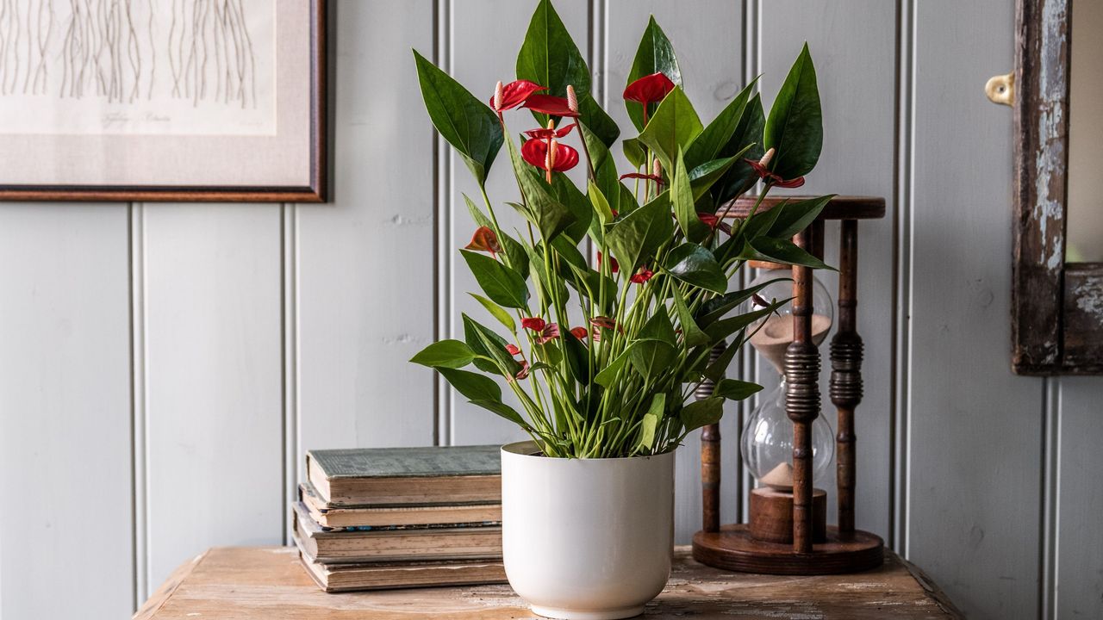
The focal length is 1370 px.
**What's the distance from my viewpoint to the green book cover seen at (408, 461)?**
1.083 meters

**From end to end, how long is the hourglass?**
0.298 meters

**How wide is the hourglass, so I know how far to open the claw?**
0.125 meters

